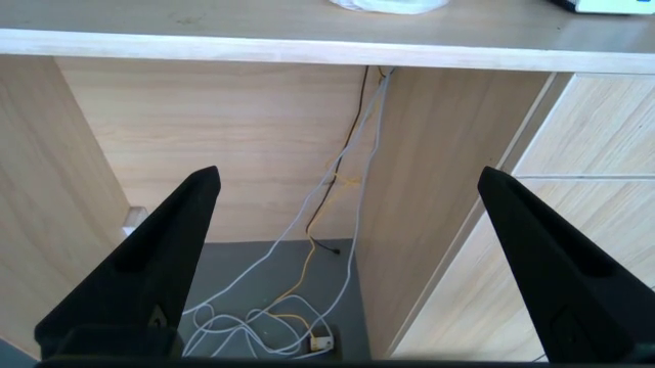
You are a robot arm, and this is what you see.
How far is point [600, 71] from me, looking through this camera? 312 millimetres
Compute the depth of point [57, 297] in camera coordinates. 746 millimetres
what's the real distance point [198, 329] to point [406, 329] 659 millimetres
What's the distance to point [198, 329] from the camera position? 1042 millimetres
How far is point [520, 343] from where the picture was taken? 791 millimetres
Estimate how far from the lens point [308, 307] is. 1089 millimetres
